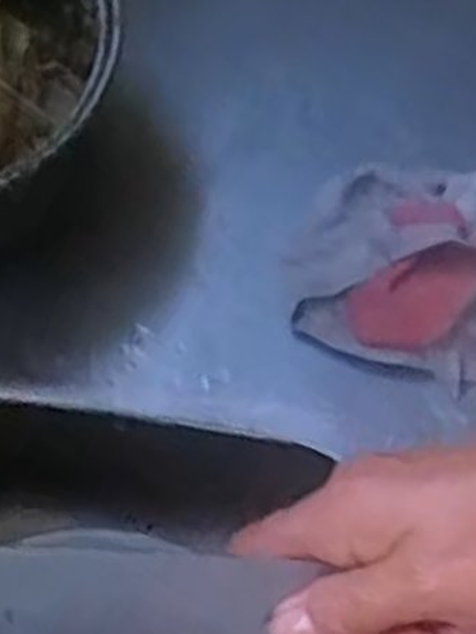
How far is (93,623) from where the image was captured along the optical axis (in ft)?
1.078

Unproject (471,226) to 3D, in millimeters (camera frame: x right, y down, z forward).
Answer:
(122, -47, 543)

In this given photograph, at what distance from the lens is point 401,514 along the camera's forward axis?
312 mm

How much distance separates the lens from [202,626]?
1.116 ft

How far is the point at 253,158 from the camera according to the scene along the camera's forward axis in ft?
1.960

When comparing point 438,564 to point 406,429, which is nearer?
point 438,564

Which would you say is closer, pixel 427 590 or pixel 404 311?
pixel 427 590

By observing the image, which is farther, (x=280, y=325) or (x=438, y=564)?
(x=280, y=325)

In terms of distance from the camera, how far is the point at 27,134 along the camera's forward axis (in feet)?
1.752

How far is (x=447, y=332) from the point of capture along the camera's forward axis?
54.3 cm

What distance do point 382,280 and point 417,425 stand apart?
7.9 centimetres

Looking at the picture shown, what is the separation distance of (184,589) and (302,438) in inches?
7.93

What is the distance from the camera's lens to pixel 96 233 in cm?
57.0

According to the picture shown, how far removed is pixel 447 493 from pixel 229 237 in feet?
0.934

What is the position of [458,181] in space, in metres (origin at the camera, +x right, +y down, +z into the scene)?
(0.123, -0.075, 0.580)

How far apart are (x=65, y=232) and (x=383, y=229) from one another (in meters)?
0.178

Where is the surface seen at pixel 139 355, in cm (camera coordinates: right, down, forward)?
(-5.3, 2.1, 53.3)

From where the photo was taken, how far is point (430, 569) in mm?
305

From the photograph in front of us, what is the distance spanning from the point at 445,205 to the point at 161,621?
0.987 ft

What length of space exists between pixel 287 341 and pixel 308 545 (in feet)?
0.756

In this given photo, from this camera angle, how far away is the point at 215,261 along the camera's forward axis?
565 mm
